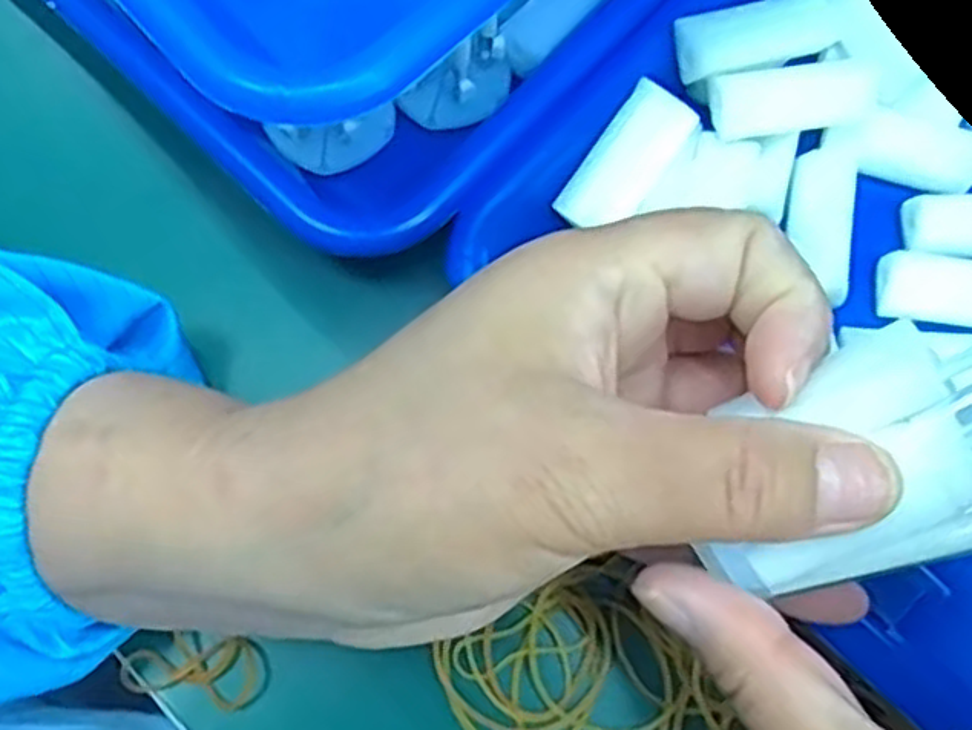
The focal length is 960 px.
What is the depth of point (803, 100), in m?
0.269
